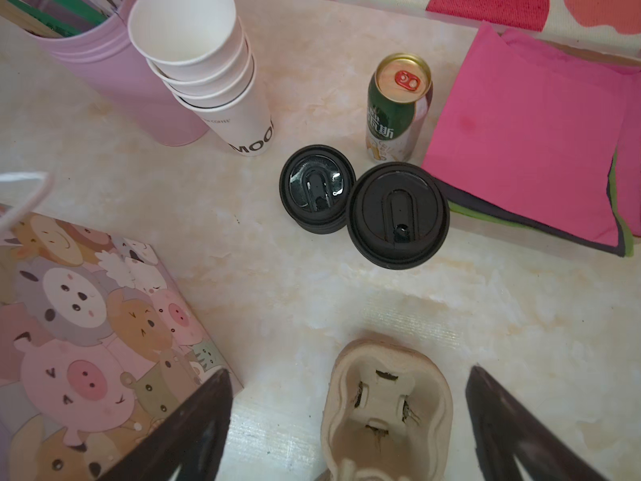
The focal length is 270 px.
Between the takeout coffee located at <399, 215> and the napkins located at <542, 124>, which sits farther from the robot's fingertips?

the napkins

To withdraw sideways from the can located at <396, 112>, should the gripper move to the left or to the right?

left

In the camera frame, which vertical direction should the end effector take to avoid the can located at <396, 112>: down or up?

down

